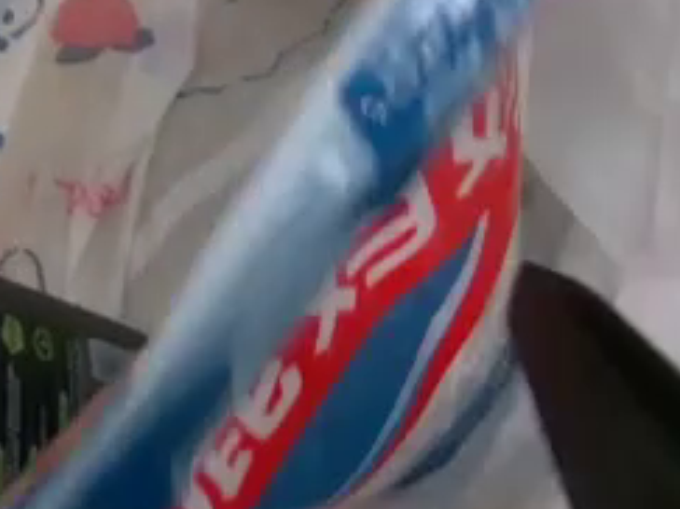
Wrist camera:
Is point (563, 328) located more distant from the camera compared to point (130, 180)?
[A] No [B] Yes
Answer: [A] No
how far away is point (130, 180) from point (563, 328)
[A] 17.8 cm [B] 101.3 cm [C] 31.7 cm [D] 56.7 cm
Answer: [A] 17.8 cm
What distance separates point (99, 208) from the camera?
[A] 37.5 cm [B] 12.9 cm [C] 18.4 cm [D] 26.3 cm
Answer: [D] 26.3 cm
